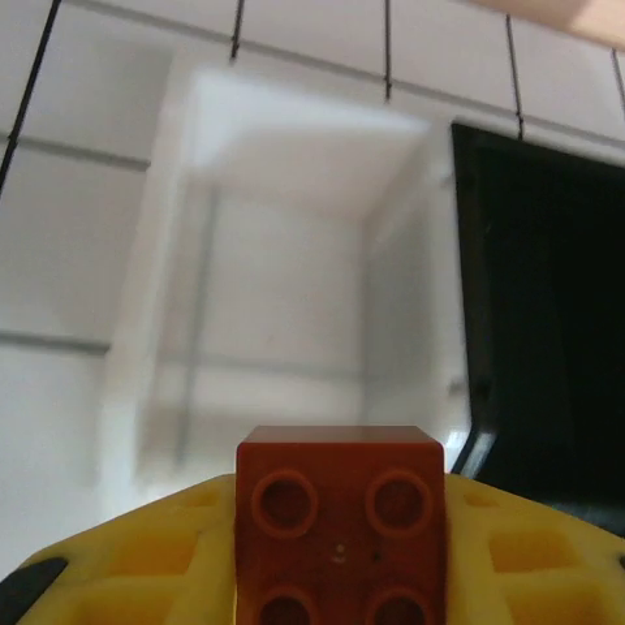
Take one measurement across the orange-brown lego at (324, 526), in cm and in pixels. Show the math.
Real span ≈ 2.9 cm
Edges: (236, 526), (445, 526)
Apparent span = 445 − 236 = 209 px
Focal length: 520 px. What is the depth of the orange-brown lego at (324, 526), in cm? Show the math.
Depth = focal length × real span / apparent span = 520 × 2.9 / 209 = 7.2 cm
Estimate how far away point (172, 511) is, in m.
0.076
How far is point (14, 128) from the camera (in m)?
0.254
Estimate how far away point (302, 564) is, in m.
0.065
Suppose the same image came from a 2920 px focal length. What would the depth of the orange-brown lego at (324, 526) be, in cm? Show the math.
Depth = focal length × real span / apparent span = 2920 × 2.9 / 209 = 40.5 cm
